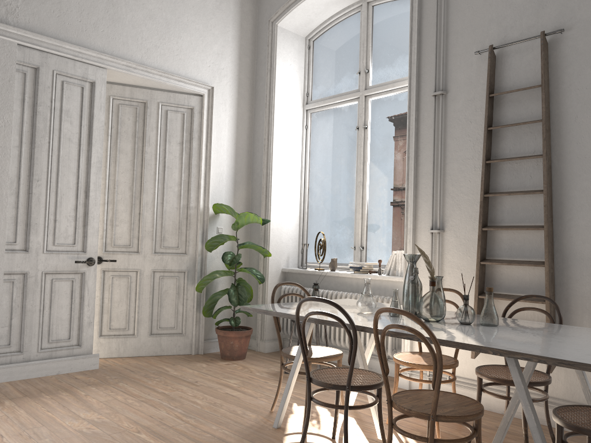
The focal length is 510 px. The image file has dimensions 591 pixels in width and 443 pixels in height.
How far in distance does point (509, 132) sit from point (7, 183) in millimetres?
4036

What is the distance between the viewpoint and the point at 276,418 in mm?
3329

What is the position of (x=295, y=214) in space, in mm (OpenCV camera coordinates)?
(3, -138, 6060)

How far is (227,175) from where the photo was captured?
19.1 feet

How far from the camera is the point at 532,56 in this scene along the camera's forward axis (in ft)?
12.4

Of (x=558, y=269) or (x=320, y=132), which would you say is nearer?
(x=558, y=269)

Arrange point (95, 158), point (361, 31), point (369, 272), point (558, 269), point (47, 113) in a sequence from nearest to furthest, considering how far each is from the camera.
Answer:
point (558, 269) → point (47, 113) → point (95, 158) → point (369, 272) → point (361, 31)

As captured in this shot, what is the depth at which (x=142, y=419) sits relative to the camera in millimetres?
3421

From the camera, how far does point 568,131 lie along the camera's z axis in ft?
11.7

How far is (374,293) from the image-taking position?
503 cm

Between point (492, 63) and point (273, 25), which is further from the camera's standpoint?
point (273, 25)

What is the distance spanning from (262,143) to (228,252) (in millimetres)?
1452

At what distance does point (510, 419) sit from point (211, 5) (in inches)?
198

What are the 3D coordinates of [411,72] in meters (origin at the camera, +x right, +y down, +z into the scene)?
(1.03, -1.36, 4.54)

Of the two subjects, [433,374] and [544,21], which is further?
[544,21]

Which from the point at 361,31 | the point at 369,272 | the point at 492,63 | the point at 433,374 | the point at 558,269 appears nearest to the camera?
the point at 433,374

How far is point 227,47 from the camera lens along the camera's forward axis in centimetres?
584

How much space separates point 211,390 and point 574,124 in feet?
11.1

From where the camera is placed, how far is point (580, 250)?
3485 millimetres

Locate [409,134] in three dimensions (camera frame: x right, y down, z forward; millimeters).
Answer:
(1005, -810, 4514)

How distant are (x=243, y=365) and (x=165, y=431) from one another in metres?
1.89

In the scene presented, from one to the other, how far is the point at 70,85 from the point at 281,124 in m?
2.27

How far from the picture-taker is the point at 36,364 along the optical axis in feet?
14.3
